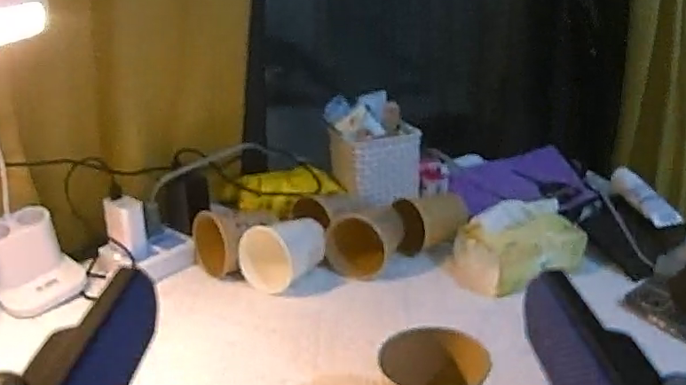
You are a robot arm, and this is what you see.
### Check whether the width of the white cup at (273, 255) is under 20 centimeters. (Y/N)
Y

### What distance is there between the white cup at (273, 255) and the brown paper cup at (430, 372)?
Roughly 23.1 centimeters

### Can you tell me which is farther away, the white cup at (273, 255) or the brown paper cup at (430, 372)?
The white cup

